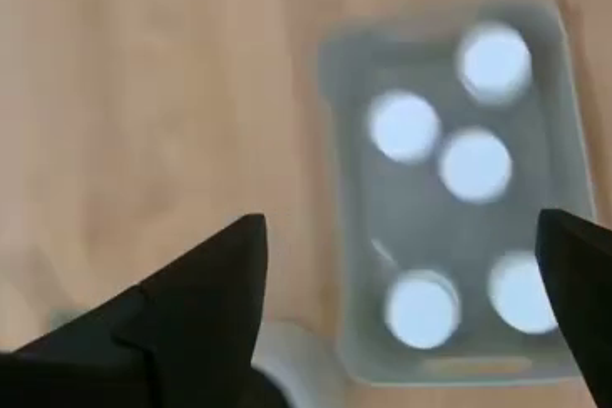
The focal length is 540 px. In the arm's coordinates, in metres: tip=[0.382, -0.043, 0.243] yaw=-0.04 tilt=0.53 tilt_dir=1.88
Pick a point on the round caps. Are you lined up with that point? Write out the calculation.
Round caps: pixel (475, 163)
Spot straight below the gripper: (444, 219)
Offset right in the picture ≈ 0.020 m
Offset up in the picture ≈ 0.030 m
Picture right, in the arm's axes = (cos(yaw), sin(yaw)) = (cos(-0.04), sin(-0.04)) = (0.999, -0.040)
Picture up, in the arm's axes = (-sin(yaw), cos(yaw)) = (0.040, 0.999)
Move = offset right * picture right + offset up * picture up = 0.020 * (0.999, -0.040) + 0.030 * (0.040, 0.999) = (0.021, 0.029) m
Goal = tip + move = (0.382, -0.043) + (0.021, 0.029) = (0.403, -0.014) m
Distance to move = sqrt(0.021^2 + 0.029^2) = 0.036 m
Lined up (within 0.02 m)? 0.036 >= 0.02, so no
